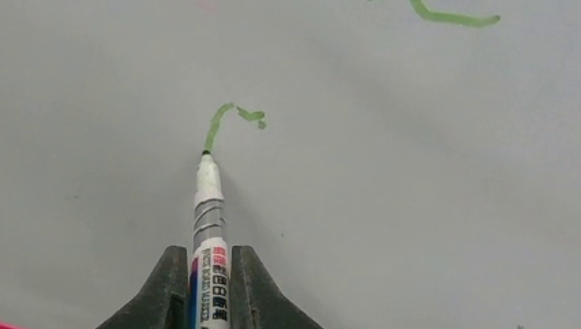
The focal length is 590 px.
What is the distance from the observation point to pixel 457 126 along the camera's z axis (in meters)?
0.213

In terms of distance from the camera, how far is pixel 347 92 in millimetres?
208

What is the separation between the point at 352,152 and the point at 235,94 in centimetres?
4.6

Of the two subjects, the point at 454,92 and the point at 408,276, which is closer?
the point at 454,92

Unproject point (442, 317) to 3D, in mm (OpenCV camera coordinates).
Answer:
(59, 61, 240)

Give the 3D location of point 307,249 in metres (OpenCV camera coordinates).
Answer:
(0.006, 0.033, 0.229)

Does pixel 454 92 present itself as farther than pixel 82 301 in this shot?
No

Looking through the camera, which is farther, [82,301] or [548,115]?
[82,301]

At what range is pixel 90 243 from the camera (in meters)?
0.226

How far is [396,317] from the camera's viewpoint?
0.240 metres

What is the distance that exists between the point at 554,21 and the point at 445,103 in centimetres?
4.1

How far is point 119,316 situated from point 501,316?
7.38 inches

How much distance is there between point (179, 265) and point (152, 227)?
4.16 inches

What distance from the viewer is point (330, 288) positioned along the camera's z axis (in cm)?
23.5

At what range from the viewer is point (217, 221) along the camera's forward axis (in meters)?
0.168

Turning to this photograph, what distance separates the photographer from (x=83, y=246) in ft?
0.744

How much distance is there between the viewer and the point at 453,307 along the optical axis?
0.239 metres

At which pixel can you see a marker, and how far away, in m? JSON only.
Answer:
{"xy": [212, 313], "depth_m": 0.120}
